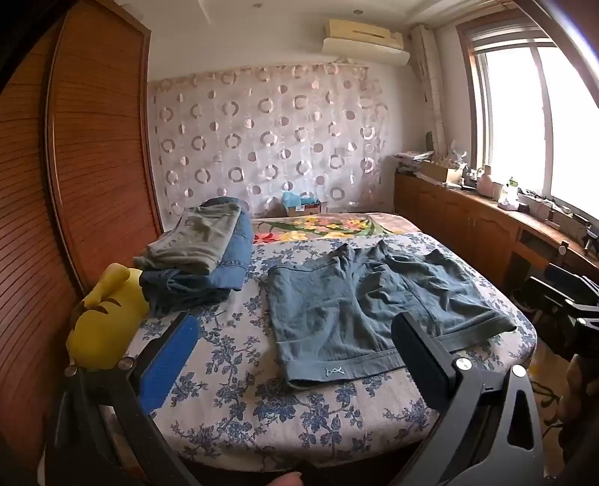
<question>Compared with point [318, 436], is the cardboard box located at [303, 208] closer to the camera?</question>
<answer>no</answer>
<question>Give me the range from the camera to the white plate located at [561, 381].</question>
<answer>white plate not visible</answer>
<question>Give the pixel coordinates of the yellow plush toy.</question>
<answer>[108, 322]</answer>
